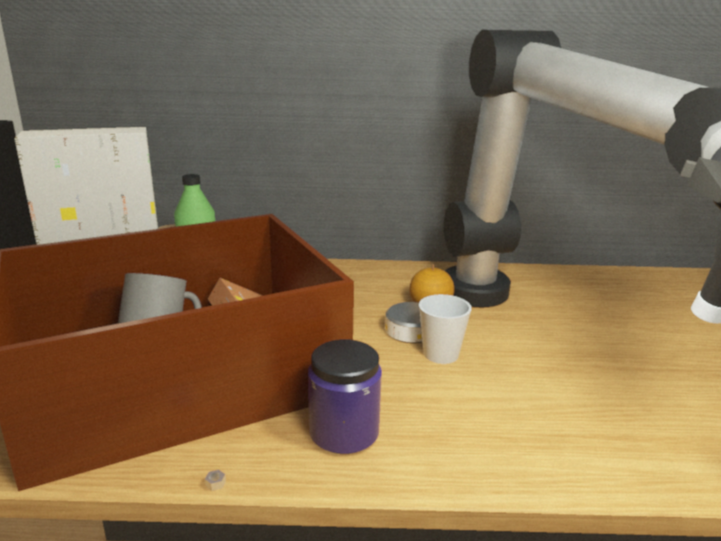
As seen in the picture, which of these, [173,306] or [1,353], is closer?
[1,353]

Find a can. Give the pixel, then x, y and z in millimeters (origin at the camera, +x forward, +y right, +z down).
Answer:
(404,323), at (923, 69, 82)

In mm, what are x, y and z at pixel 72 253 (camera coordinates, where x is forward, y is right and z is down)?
(849, -413, -25)

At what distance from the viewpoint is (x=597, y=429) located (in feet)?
2.450

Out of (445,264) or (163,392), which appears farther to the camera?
(445,264)

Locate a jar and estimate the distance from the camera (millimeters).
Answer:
(345, 396), 657 millimeters

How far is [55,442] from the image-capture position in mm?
632

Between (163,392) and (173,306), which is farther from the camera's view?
(173,306)

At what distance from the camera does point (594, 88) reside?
75.5 cm

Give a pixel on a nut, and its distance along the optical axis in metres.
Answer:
(213,482), 0.636 metres

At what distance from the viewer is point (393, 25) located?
1135mm

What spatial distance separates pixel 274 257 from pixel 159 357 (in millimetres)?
357

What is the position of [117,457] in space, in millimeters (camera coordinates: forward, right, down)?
(673, -276, 213)

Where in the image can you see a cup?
[443,329]

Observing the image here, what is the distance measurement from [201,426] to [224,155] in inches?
27.10

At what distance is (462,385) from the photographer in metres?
0.831

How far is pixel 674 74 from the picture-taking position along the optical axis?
1162 mm

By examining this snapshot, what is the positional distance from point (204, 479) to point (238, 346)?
149mm

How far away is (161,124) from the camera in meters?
1.217

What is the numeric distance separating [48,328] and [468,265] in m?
0.684

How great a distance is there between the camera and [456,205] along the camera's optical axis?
1.024 m
